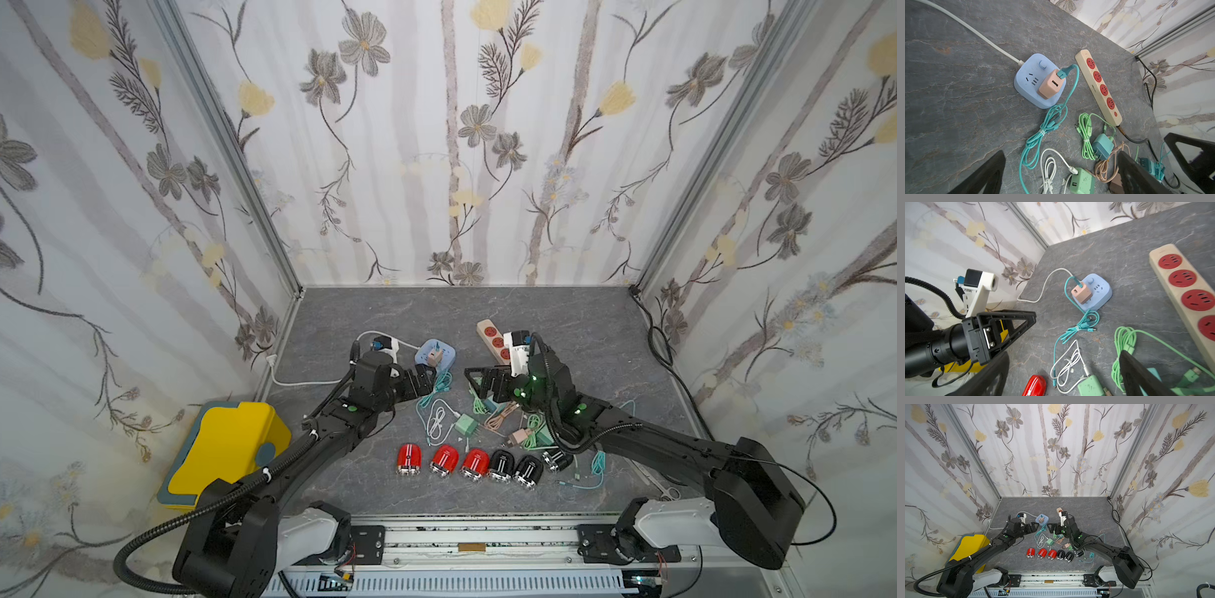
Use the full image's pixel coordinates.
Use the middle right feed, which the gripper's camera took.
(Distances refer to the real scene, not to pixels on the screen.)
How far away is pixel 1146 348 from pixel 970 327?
12.02 inches

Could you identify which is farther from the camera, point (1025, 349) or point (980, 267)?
point (980, 267)

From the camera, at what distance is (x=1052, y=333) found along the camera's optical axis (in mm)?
363

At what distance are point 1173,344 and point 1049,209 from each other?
2.140 feet

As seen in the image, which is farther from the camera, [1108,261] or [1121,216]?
[1121,216]

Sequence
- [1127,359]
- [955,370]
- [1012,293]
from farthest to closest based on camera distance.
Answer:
[1012,293]
[955,370]
[1127,359]

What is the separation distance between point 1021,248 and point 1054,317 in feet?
1.655

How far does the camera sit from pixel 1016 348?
434 millimetres

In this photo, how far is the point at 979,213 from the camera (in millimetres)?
519

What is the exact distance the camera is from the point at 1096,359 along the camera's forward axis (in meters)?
0.251

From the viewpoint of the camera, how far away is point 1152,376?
0.067 metres

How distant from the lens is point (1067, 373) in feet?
0.890

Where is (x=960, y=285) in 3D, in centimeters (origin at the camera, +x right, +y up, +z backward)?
(-18.4, 1.8, -19.6)

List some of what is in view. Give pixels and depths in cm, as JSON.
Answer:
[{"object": "red shaver", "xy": [1035, 386], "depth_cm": 27.2}]

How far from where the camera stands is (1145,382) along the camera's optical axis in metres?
0.066

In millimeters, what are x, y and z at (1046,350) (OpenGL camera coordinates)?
(-49, -160, -344)

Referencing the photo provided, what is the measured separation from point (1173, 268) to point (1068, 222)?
488 mm

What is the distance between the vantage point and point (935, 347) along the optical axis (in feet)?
0.552
